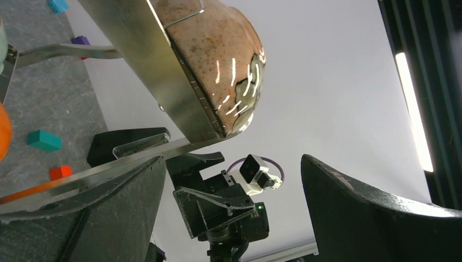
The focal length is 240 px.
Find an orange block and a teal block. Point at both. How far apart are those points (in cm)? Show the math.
Orange block: at (60, 170), depth: about 46.6 cm
Teal block: at (42, 140), depth: about 44.4 cm
Difference across the image: about 6.3 cm
Depth difference = 46.6 - 44.4 = 2.2 cm
Distance = sqrt(difference across the image^2 + depth difference^2) = sqrt(6.3^2 + 2.2^2) = 6.7 cm
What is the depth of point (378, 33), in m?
0.724
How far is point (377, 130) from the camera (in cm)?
75.1
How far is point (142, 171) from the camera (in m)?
0.113
